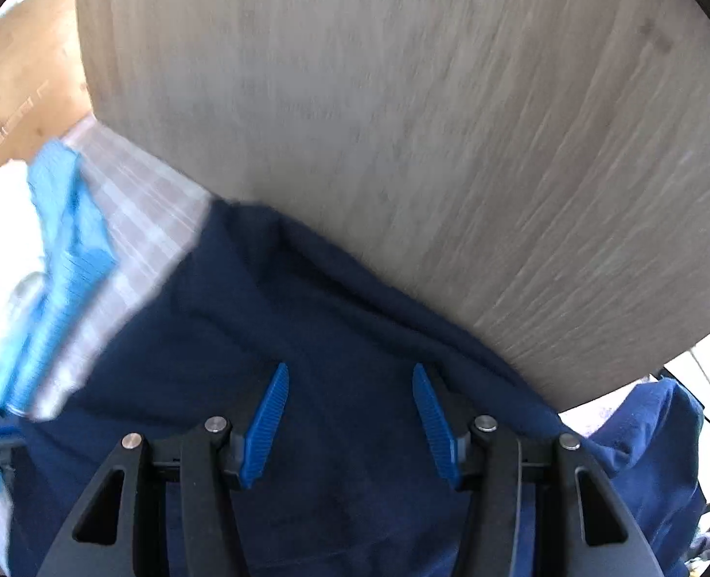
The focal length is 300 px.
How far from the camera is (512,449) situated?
0.06m

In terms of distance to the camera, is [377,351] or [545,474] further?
[377,351]

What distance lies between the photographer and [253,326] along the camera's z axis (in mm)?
135

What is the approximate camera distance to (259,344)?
5.25 inches

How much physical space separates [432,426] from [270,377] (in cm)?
5.9

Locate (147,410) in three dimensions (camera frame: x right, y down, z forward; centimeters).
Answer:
(-10.2, 6.0, 11.3)

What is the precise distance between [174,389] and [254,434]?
0.08m

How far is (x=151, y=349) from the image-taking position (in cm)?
12.6

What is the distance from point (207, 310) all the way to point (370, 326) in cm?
8.0

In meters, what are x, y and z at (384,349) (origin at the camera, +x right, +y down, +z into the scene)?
(0.014, 0.028, 0.138)

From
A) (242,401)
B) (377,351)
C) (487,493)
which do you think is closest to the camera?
(487,493)

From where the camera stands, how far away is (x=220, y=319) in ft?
0.45

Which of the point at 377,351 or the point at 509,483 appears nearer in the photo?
the point at 509,483

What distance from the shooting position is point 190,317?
0.451ft

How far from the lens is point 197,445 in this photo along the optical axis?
6.2 centimetres

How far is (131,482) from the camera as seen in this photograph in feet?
0.14
